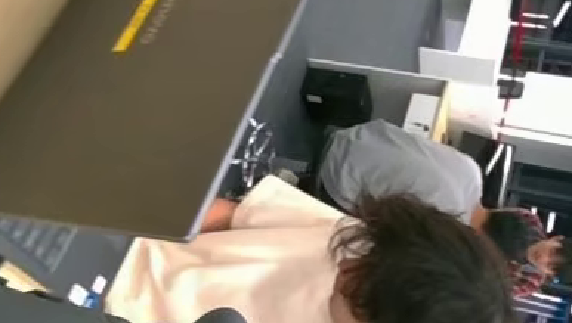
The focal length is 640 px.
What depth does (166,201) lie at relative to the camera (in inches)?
14.18

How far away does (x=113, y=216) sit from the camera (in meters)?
0.37

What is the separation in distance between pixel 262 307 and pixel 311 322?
7.9 centimetres

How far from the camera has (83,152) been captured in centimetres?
42.7

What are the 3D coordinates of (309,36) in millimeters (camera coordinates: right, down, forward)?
(134, -680, 3516)

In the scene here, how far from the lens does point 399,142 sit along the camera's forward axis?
8.025 ft

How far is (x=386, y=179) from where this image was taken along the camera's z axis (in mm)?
2389

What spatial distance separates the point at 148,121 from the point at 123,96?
4.3cm

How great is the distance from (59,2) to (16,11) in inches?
1.86

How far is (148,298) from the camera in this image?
3.246 ft

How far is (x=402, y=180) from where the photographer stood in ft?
7.69

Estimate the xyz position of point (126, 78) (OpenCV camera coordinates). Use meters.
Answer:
(-0.111, -0.057, 0.455)

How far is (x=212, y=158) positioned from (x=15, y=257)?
0.28 metres

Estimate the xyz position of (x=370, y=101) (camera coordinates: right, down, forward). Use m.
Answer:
(0.443, -0.313, 3.339)

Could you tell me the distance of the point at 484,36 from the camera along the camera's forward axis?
5.89 meters

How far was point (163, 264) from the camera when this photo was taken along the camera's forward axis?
1.00m

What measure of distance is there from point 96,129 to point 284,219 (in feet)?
2.11
